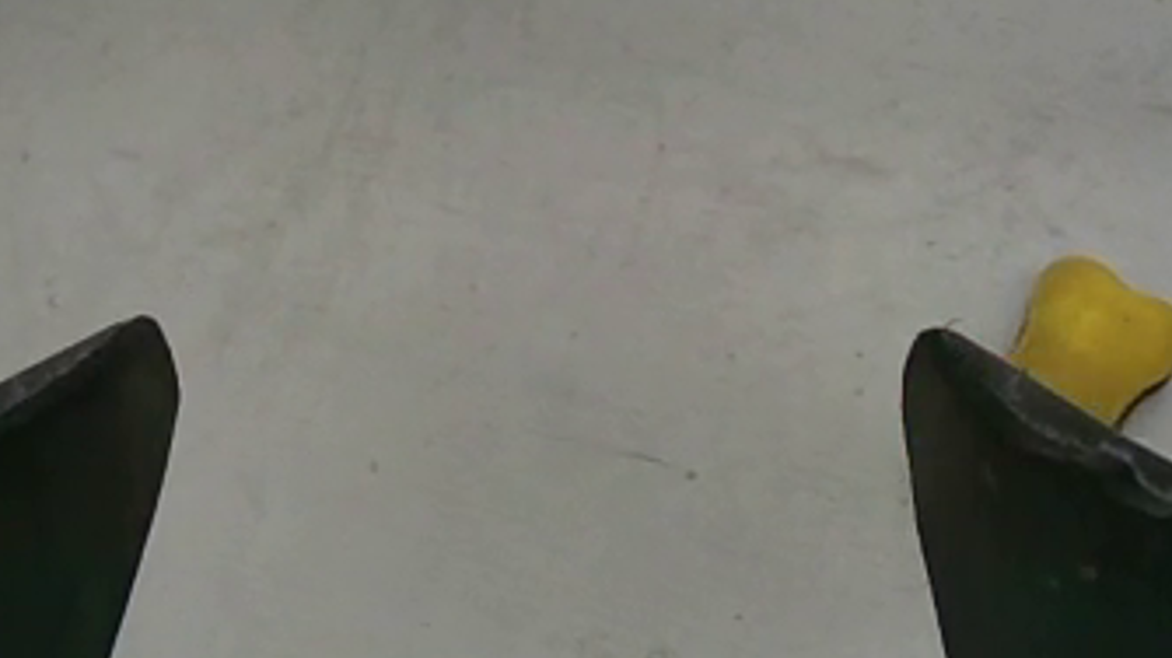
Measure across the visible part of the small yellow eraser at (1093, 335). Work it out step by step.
Physical size ≈ 3.8 cm
Endpoints: (1031, 298), (1166, 380)
Apparent size = √((1166 − 1031)² + (380 − 298)²) = 158 px
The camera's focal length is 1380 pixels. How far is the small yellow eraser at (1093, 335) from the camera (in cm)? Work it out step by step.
Distance from the camera = focal length × physical size ÷ apparent size = 1380 × 3.8 ÷ 158 = 33.2 cm
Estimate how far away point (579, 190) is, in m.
0.41
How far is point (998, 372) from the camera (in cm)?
12.9
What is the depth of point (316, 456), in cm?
39.3
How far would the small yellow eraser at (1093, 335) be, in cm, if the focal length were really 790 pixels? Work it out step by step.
Distance from the camera = focal length × physical size ÷ apparent size = 790 × 3.8 ÷ 158 = 19.0 cm
